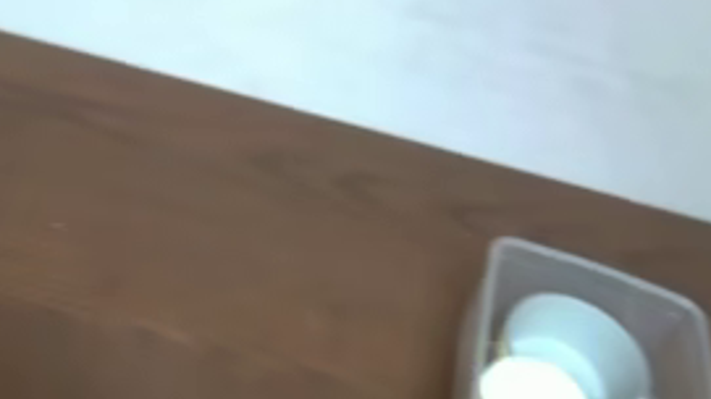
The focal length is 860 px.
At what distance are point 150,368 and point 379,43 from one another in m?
0.40

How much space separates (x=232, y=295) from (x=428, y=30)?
0.33 meters

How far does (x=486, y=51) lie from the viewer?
2.819 feet

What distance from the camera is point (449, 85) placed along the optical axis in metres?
0.89

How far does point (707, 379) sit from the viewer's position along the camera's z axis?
0.65m

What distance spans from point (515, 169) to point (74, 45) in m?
0.49

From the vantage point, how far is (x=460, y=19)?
0.84 meters

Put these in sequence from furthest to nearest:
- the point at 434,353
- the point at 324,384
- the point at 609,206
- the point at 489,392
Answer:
the point at 609,206 → the point at 434,353 → the point at 324,384 → the point at 489,392

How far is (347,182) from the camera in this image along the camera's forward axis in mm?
872

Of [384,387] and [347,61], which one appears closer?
[384,387]

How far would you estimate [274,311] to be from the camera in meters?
0.71

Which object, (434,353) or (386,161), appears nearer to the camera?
(434,353)

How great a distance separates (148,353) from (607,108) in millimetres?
527

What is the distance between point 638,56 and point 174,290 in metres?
0.50

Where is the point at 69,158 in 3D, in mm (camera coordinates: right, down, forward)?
(-266, -37, 782)

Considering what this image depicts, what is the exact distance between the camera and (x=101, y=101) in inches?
33.94

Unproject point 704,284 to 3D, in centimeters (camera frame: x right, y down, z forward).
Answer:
(36.6, 9.2, 91.7)

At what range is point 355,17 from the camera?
0.84 meters

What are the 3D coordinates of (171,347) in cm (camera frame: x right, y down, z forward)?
(-14.4, 11.6, 65.0)

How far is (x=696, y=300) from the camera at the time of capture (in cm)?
89.3

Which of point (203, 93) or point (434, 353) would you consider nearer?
point (434, 353)

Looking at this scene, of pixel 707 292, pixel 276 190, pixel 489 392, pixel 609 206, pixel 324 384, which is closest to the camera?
pixel 489 392

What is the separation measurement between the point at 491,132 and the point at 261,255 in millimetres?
302
